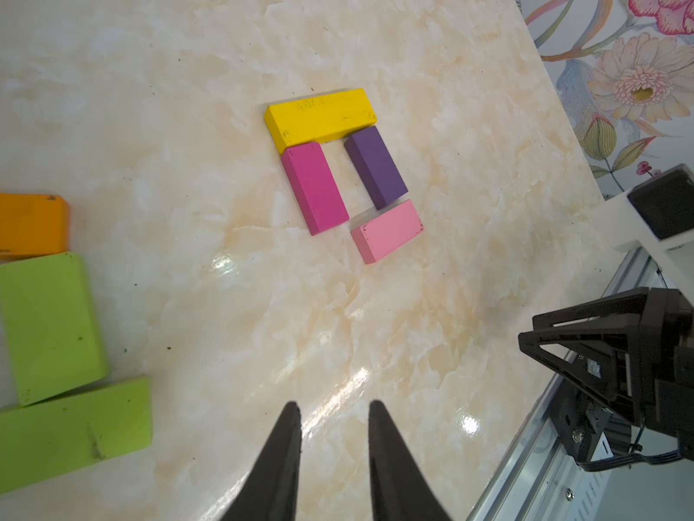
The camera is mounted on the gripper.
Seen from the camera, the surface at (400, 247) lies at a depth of 25.5 centimeters.
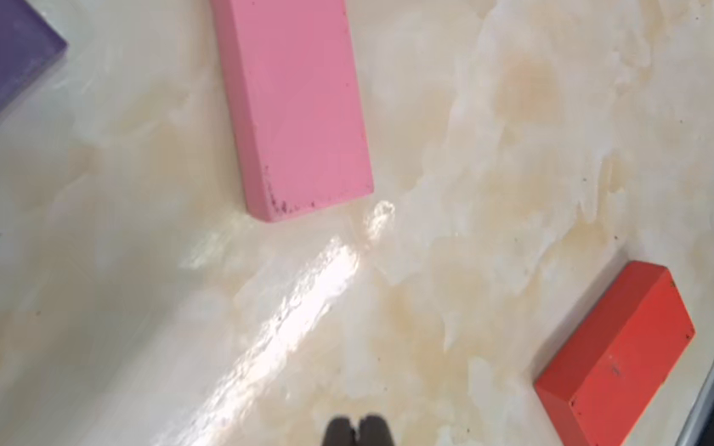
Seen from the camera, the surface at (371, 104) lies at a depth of 15.5 centimeters.
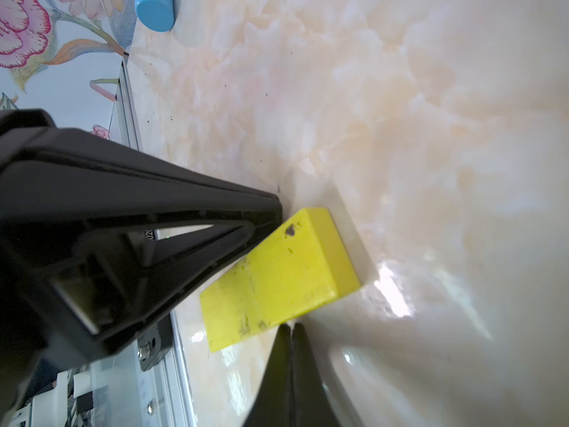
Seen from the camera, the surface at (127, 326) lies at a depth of 7.9 centimeters.
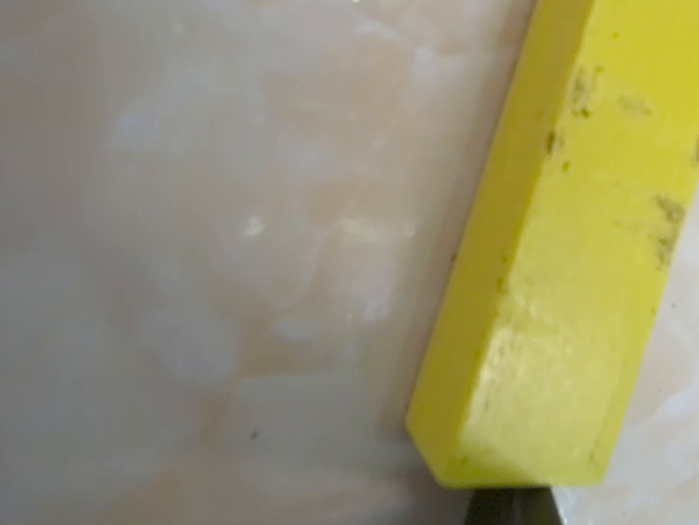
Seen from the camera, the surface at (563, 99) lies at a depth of 6.4 centimeters.
